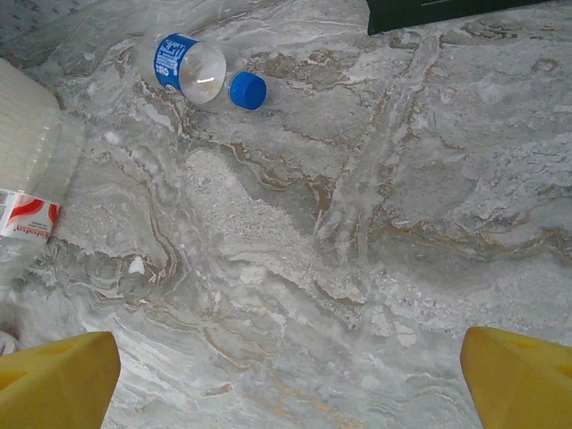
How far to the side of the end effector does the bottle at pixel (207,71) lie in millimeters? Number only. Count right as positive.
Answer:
-72
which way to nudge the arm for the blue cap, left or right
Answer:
left
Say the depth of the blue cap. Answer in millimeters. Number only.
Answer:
300
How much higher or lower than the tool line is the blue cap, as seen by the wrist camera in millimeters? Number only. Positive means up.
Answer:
+39
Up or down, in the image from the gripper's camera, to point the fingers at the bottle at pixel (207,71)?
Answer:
up
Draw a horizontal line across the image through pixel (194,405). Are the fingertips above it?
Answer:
yes
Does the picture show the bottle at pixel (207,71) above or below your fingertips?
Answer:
above
